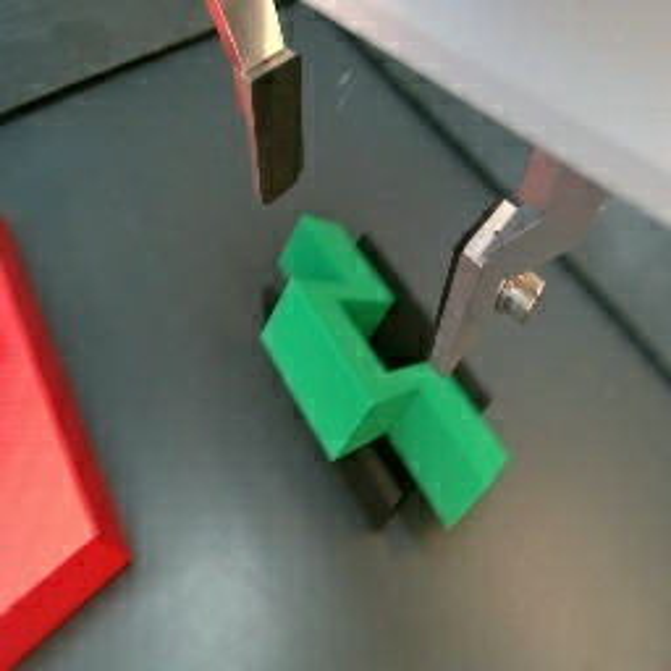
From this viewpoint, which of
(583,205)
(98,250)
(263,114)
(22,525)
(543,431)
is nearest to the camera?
(583,205)

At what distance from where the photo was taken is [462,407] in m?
0.238

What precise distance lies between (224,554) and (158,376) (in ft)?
0.328

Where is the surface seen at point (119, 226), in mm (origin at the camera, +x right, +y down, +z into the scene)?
(-164, -66, 322)

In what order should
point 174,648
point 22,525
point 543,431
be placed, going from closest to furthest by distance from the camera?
1. point 22,525
2. point 174,648
3. point 543,431

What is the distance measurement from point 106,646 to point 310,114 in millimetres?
349

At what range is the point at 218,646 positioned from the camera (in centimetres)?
21.6

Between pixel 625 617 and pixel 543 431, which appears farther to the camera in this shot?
pixel 543 431

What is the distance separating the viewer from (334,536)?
0.243m

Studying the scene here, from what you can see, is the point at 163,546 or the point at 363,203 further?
the point at 363,203

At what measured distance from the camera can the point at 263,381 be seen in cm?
27.9

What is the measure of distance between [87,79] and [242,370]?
0.285 meters

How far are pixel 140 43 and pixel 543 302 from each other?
0.408m

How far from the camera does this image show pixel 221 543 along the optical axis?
236 millimetres

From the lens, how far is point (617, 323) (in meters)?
0.321

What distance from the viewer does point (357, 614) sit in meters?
0.227

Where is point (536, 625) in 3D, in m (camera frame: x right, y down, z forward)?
(0.119, 0.123, 0.231)

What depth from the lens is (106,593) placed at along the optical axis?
0.222m

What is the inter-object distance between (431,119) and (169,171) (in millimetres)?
248

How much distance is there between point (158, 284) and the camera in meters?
0.303

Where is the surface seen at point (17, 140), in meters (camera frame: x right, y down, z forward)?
(-0.268, -0.128, 0.350)

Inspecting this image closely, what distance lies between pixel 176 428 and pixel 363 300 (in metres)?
0.133

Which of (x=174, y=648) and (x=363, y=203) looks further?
(x=363, y=203)
